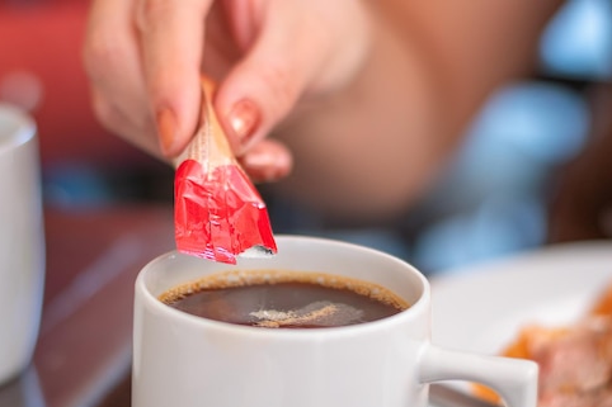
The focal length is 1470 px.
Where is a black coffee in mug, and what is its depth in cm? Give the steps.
Pixel: (285, 298)
Edges: (160, 296), (406, 306)
Size in pixels = √((406 − 160)² + (306 − 296)²) = 246 px
Actual size ≈ 7.0 cm
Depth = focal length × actual size / size in pixels = 1470 × 7.0 / 246 = 41.8 cm
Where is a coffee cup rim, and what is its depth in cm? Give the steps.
Pixel: (287, 331)
Edges: (135, 290), (429, 293)
Size in pixels = √((429 − 135)² + (293 − 290)²) = 294 px
Actual size ≈ 7.7 cm
Depth = focal length × actual size / size in pixels = 1470 × 7.7 / 294 = 38.5 cm
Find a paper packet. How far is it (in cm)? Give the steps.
Pixel: (217, 197)
Edges: (203, 80), (232, 263)
Size in pixels = √((232 − 203)² + (263 − 80)²) = 185 px
Actual size ≈ 5.3 cm
Depth = focal length × actual size / size in pixels = 1470 × 5.3 / 185 = 42.1 cm
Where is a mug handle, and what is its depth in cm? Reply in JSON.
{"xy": [516, 405], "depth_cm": 38.4}
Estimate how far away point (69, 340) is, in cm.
55.5
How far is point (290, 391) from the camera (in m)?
0.370
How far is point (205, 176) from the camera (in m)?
0.425
